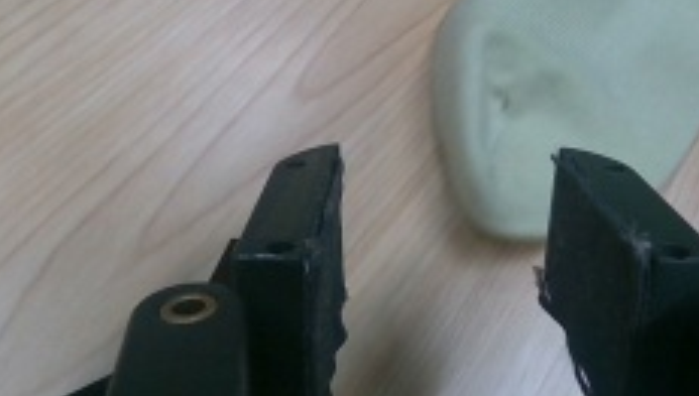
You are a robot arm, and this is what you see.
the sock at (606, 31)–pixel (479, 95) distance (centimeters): 5.0
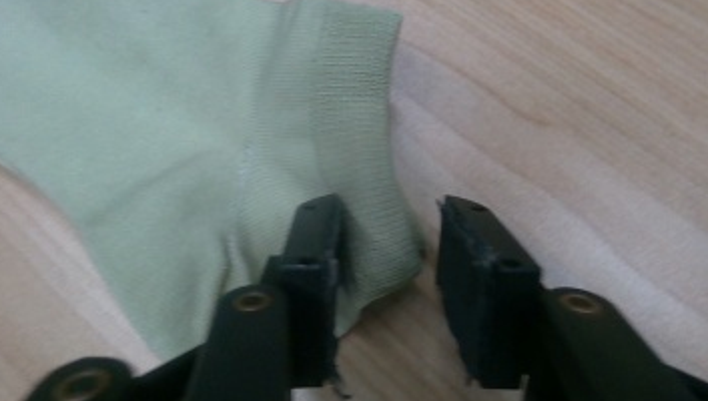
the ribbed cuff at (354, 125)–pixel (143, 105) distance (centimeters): 6.9
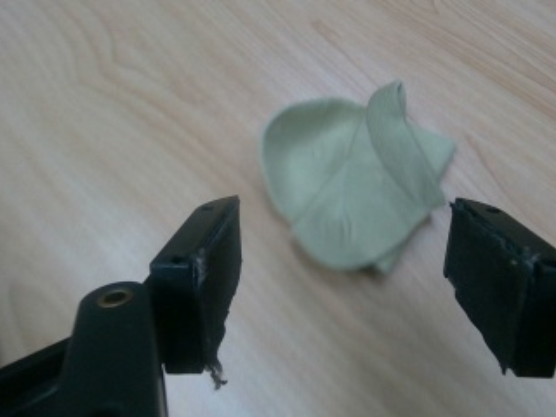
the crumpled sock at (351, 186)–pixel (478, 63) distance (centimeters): 11.0
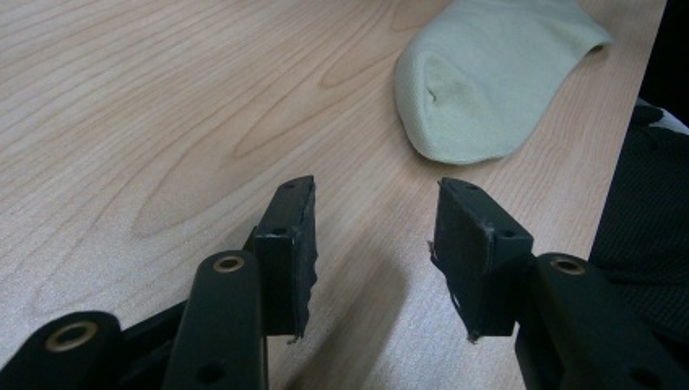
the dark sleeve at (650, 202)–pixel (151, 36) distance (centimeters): 26.6
